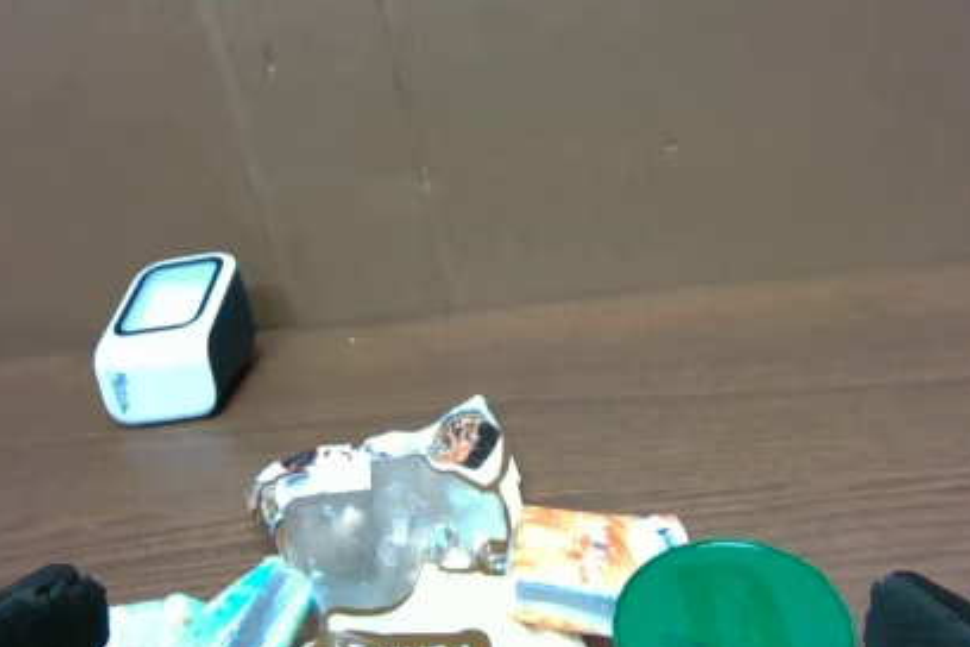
**Question:** What vertical correction in the tool frame aligns the tool tip with the green-lidded container @ (x=735, y=645)? Roughly is fine.
**Answer:** 9 centimeters down

**Question:** left or right of the gripper, the green-lidded container @ (x=735, y=645)?
**Answer:** Right

**Question:** Quick check: fingertips to the green-lidded container @ (x=735, y=645), along the approach axis, how far? Roughly is fine.
**Answer:** 8 centimeters

